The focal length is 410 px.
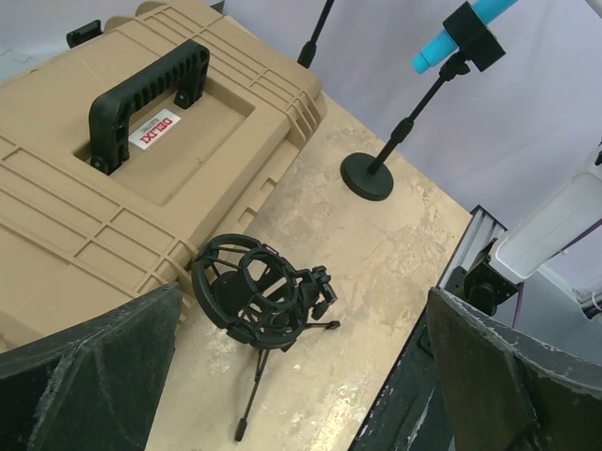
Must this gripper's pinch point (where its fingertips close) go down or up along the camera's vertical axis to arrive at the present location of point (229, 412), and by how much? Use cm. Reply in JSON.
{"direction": "down", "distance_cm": 18.7}

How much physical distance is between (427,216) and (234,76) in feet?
1.606

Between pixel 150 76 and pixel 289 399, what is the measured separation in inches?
15.08

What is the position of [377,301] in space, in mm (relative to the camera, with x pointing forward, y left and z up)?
(623, -121, -118)

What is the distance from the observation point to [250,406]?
451mm

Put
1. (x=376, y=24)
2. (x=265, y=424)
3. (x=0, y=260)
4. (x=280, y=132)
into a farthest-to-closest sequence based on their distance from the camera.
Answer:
1. (x=376, y=24)
2. (x=265, y=424)
3. (x=280, y=132)
4. (x=0, y=260)

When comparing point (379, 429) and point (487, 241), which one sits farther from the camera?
point (487, 241)

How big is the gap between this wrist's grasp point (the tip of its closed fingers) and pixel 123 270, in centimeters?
18.2

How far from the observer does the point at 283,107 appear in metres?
0.448

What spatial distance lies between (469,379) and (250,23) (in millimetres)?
993

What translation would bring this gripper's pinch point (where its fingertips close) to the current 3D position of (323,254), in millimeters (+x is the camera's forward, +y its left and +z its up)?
(487, -34, -19)

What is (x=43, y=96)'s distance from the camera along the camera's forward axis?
1.114ft

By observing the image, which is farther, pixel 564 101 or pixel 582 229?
pixel 564 101

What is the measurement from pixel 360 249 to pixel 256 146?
33.0 cm

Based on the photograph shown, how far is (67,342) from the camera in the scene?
0.302ft

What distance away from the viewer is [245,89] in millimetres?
440

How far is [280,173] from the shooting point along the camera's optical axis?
436 mm

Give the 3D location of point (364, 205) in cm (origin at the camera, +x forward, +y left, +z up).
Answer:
(73.6, -11.8, 3.7)

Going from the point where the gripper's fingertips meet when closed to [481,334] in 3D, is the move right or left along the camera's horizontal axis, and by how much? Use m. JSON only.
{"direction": "right", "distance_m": 0.042}

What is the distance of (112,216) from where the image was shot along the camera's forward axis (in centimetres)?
29.9

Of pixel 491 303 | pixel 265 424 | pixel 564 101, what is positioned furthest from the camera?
pixel 564 101

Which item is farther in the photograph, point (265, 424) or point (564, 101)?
point (564, 101)

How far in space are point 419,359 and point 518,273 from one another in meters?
0.187

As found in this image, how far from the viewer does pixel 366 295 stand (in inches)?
24.47

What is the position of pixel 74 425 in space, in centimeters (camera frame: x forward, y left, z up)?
(8.5, 4.6, -4.1)

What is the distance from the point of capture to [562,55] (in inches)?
24.56

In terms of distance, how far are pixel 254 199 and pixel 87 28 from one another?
318mm
